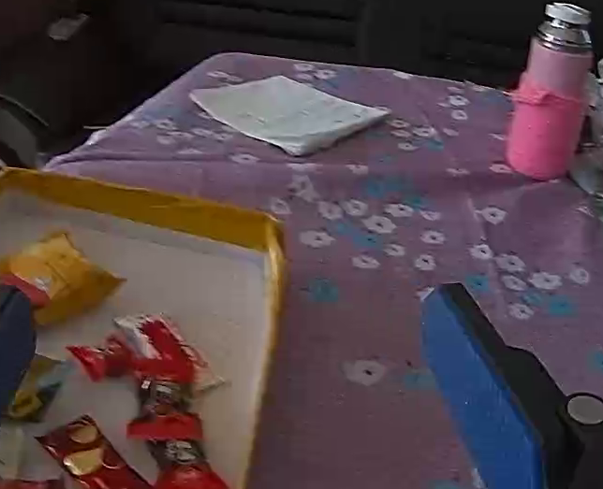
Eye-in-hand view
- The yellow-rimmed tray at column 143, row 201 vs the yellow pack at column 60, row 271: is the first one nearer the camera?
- nope
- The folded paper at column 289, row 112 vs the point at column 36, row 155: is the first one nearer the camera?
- yep
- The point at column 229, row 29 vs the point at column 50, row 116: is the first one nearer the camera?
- nope
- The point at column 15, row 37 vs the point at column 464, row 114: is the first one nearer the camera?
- nope
